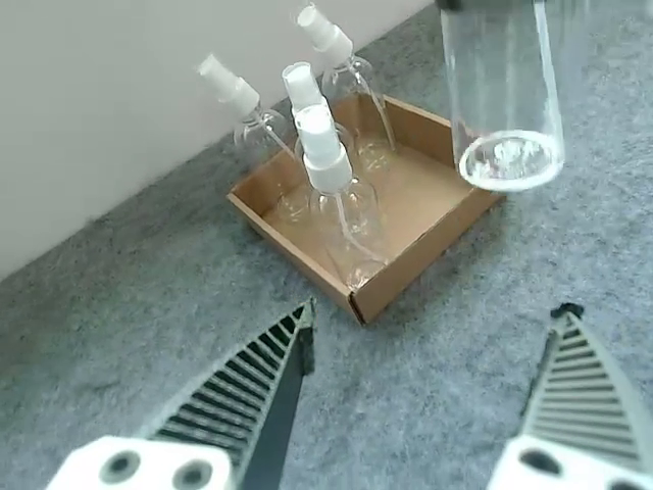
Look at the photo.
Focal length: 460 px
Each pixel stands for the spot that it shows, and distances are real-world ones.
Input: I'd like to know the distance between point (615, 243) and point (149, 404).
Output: 33.0 cm
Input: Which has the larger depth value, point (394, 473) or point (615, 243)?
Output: point (615, 243)
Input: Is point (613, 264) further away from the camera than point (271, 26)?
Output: no
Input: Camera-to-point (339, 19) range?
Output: 49.6 cm
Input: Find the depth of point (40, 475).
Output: 31.4 cm
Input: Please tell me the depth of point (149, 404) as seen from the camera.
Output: 32.3 cm
